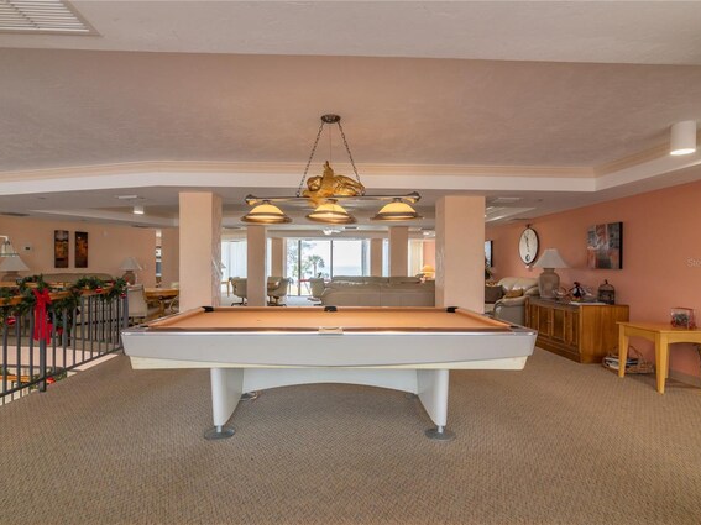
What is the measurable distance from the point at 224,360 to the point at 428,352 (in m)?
1.25

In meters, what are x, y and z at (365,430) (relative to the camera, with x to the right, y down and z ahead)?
(0.11, 1.24, 2.94)

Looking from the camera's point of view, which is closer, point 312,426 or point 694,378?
point 312,426

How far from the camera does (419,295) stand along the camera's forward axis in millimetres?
6601

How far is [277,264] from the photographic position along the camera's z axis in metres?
14.5

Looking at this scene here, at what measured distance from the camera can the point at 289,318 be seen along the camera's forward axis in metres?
3.26

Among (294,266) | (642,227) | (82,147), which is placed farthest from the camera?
(294,266)

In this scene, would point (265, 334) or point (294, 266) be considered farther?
point (294, 266)

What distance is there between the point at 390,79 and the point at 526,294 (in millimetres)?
5086

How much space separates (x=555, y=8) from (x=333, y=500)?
95.5 inches

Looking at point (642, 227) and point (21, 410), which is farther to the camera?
point (642, 227)

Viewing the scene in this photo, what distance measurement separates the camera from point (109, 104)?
3013 millimetres

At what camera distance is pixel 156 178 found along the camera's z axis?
4748mm

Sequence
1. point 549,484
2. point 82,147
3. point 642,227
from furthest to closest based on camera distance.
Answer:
point 642,227 → point 82,147 → point 549,484

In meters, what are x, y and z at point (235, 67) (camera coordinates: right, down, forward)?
(-0.73, -1.23, 2.49)

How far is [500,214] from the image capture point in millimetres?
7866

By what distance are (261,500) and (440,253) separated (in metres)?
4.37

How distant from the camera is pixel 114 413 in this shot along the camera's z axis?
10.4 feet

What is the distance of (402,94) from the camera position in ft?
9.60

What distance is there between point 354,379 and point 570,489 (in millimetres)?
1535

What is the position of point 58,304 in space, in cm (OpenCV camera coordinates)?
(-319, 46, 424)

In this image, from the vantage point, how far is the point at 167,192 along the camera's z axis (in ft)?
17.1

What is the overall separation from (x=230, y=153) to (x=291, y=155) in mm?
677
